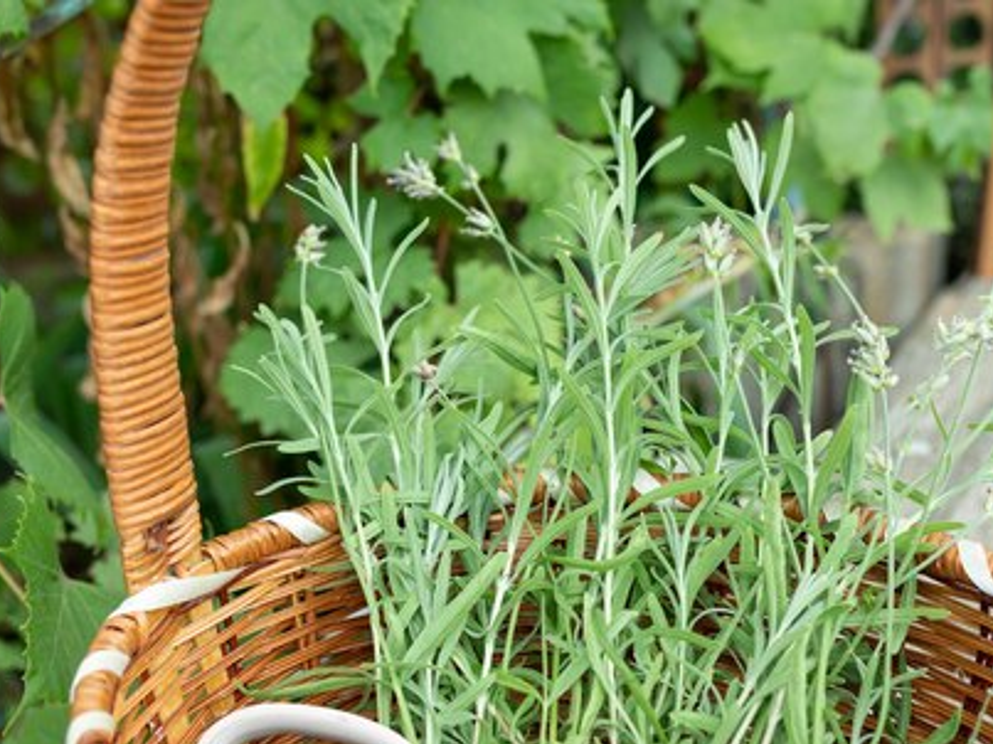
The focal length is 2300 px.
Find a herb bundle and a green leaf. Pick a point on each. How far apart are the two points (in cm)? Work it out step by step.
Herb bundle: at (671, 555), depth ≈ 74.6 cm
Green leaf: at (35, 427), depth ≈ 88.0 cm
Difference across the image ≈ 24.0 cm
Depth difference = 88.0 - 74.6 = 13.4 cm
Total distance = √(difference across the image² + depth difference²) = √(24.0² + 13.4²) = 27.5 cm
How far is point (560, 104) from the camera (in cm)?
110.7
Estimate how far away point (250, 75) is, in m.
0.895
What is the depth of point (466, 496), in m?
0.738
